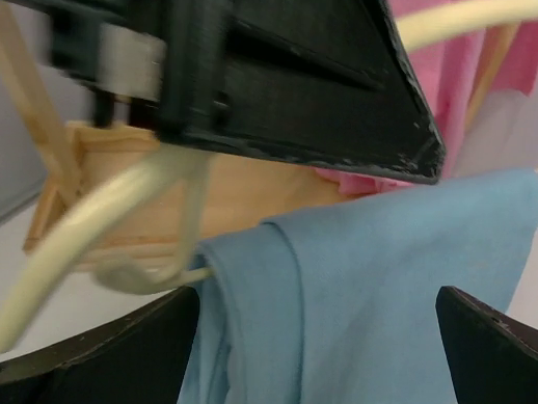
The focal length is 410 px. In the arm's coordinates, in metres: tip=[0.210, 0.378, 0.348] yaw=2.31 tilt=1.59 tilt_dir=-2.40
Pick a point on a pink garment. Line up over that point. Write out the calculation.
Pink garment: at (433, 63)
Spot straight below the gripper: (315, 294)
Error right in the image: about 0.072 m
Error up in the image: about 0.171 m
Image right, in the arm's axes = (cos(yaw), sin(yaw)) = (cos(2.31), sin(2.31)) = (-0.674, 0.739)
Image up, in the arm's axes = (-sin(yaw), cos(yaw)) = (-0.739, -0.674)
Move = error right * image right + error up * image up = 0.072 * (-0.674, 0.739) + 0.171 * (-0.739, -0.674) = (-0.175, -0.062) m
New position = tip + move = (0.210, 0.378) + (-0.175, -0.062) = (0.035, 0.316) m
Distance to move = sqrt((-0.175)^2 + (-0.062)^2) = 0.186 m
Lined up before the move (within 0.02 m)? 0.186 >= 0.02, so no
